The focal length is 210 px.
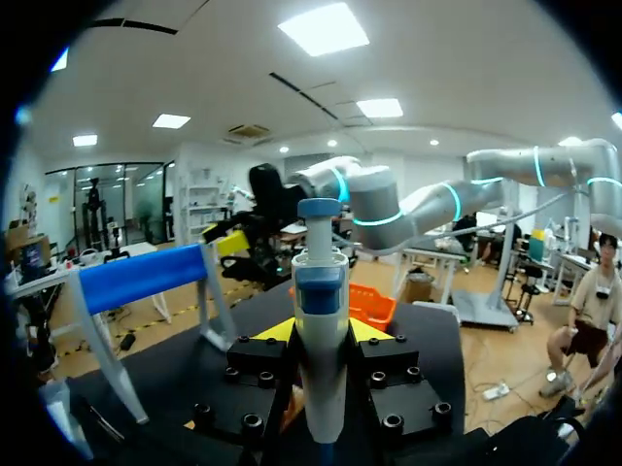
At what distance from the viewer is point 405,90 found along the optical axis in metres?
1.945

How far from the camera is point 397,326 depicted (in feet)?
1.798

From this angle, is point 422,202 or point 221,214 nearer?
point 422,202

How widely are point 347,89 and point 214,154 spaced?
3636mm

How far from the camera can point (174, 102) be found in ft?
5.941

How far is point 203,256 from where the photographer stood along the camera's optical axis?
0.354 m

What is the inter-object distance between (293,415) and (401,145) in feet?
16.397

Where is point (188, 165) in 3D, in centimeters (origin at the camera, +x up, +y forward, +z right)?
(174.3, 371.4, -299.2)

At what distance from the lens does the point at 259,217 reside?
31.3cm

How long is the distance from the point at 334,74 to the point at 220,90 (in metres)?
1.462

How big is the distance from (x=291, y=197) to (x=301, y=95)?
2771 millimetres

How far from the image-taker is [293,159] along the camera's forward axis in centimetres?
612.0

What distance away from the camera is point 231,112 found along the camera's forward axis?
2629 millimetres

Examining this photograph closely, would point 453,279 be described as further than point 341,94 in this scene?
Yes

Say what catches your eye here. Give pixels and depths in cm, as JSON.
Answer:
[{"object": "pipette", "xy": [321, 330], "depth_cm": 8.7}]

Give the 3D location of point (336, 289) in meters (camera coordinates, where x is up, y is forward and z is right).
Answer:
(-0.019, 0.082, 0.006)

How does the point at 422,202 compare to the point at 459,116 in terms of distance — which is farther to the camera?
the point at 459,116

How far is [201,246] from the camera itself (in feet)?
1.160
